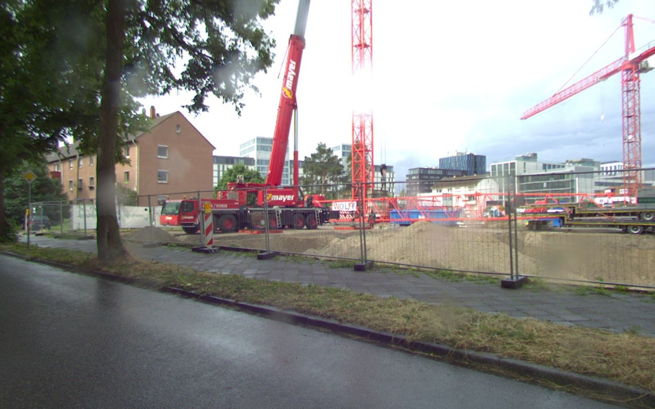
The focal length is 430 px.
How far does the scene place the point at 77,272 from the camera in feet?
35.9

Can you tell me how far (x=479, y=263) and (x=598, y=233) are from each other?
44.7 feet

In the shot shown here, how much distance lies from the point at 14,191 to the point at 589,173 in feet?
171

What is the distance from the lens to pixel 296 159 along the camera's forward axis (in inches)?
1534

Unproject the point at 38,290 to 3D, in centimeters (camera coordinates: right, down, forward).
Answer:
(-564, 162, 850)

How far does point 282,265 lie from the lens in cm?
1105

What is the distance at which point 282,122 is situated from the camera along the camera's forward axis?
38.4 metres

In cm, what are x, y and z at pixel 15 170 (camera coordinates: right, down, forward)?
(-1442, -152, 2008)

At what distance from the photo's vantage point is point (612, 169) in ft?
22.4

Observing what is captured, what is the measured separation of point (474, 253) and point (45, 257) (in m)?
18.3

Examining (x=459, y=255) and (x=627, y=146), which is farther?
(x=627, y=146)

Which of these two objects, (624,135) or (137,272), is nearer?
(137,272)

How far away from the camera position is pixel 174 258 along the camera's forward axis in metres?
12.9

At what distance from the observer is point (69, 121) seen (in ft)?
66.4

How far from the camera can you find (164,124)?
48.9 metres

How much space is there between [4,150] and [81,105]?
3580 millimetres

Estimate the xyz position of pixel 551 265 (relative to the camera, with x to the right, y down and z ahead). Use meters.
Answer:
(14.05, 3.68, 27.18)

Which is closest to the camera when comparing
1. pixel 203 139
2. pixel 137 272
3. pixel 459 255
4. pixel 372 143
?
pixel 137 272

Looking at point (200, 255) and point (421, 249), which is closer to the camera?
point (200, 255)

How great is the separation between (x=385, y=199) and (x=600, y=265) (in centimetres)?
2169

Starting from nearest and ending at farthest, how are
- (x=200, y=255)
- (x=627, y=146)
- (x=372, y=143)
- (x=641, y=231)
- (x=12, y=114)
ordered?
1. (x=200, y=255)
2. (x=12, y=114)
3. (x=641, y=231)
4. (x=372, y=143)
5. (x=627, y=146)

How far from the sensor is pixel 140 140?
4671 centimetres

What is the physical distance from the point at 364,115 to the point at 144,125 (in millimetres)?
34977
